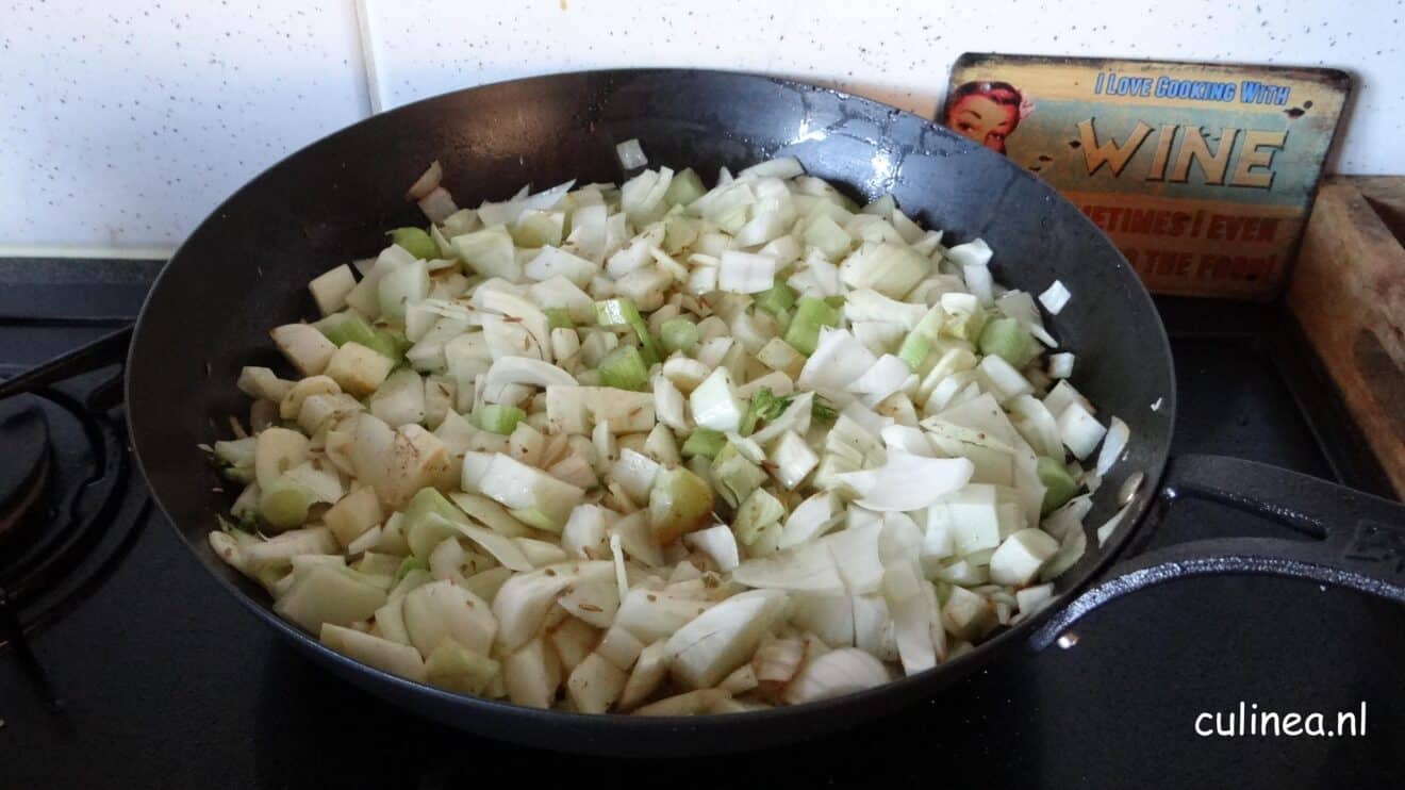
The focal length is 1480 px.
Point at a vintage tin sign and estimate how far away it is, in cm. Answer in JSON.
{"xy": [1167, 154], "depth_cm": 52.0}
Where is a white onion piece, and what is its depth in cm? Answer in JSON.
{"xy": [908, 481], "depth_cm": 42.8}
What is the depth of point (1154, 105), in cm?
51.2
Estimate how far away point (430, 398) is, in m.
0.465
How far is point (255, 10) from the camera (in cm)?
50.6
